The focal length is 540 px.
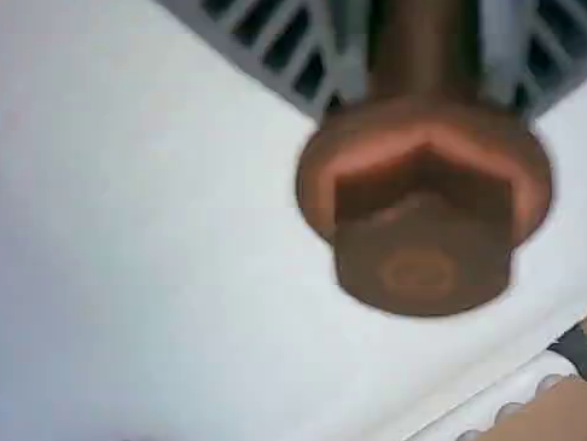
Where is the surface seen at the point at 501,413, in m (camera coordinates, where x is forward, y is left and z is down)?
(0.309, -0.118, 0.110)

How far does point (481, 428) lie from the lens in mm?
308

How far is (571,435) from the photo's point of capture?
0.297m

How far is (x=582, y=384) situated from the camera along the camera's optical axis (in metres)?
0.304

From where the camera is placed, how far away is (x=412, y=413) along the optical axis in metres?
0.322

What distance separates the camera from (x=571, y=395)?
0.304 metres

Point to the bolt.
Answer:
(423, 198)

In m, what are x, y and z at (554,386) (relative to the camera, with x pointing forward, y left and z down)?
(0.307, -0.147, 0.093)

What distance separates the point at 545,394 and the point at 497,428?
3.3 cm

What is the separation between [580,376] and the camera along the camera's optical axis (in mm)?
306

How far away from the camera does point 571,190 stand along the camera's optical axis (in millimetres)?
340

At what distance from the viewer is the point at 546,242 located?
335 millimetres
